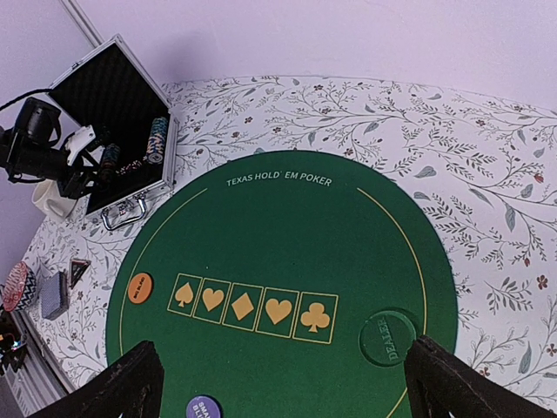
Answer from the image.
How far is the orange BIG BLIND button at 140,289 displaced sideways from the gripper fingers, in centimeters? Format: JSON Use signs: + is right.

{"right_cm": -20.8}

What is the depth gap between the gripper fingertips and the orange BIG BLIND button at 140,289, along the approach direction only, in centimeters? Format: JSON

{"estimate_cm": 24.8}

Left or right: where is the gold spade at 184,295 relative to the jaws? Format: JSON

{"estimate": "left"}

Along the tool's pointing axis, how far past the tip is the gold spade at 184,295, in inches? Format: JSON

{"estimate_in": 8.9}

